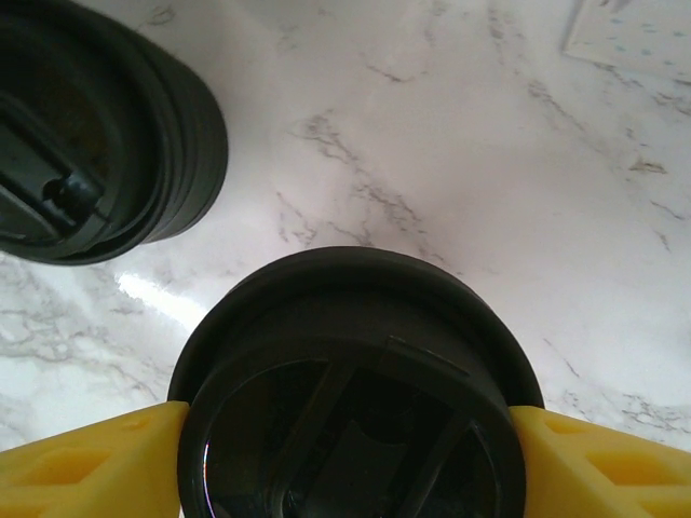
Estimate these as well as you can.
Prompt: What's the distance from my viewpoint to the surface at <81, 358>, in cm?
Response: Looks like 22.1 centimetres.

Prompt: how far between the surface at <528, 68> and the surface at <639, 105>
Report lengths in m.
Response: Best guess: 0.050 metres.

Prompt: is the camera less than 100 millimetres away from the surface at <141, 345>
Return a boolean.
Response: false

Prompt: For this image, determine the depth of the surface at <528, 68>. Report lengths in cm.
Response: 18.0 centimetres.

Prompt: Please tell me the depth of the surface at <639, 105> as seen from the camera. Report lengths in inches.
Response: I'd estimate 7.1 inches.

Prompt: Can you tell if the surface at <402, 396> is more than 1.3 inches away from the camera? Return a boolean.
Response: true

